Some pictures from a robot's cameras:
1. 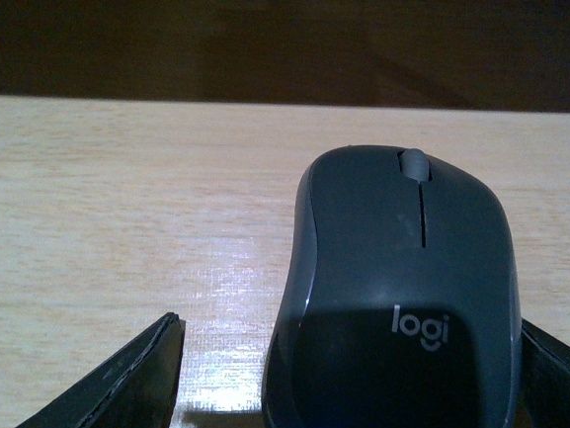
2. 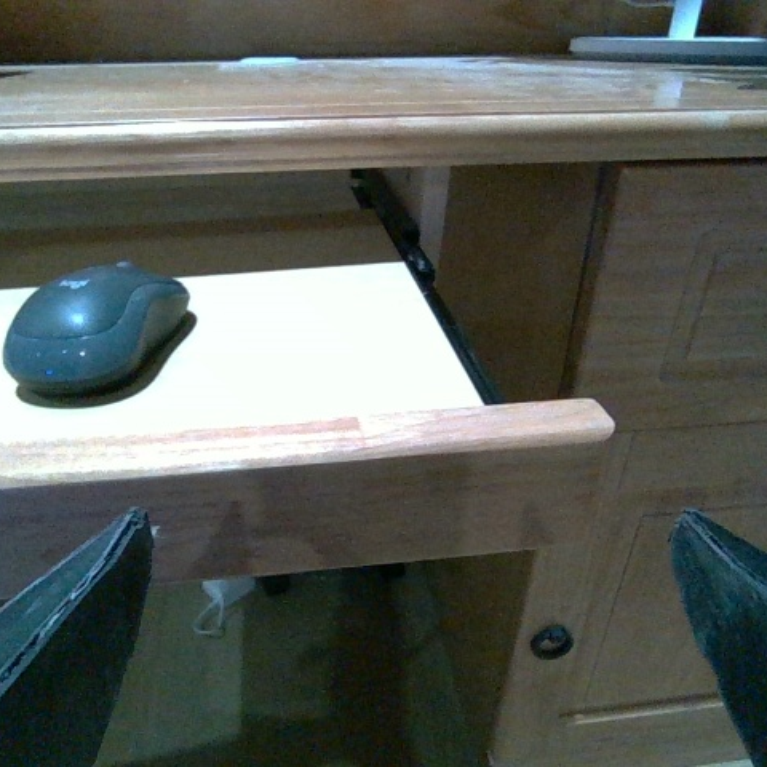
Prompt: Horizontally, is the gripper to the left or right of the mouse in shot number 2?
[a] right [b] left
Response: [a]

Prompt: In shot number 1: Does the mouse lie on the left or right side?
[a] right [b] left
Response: [a]

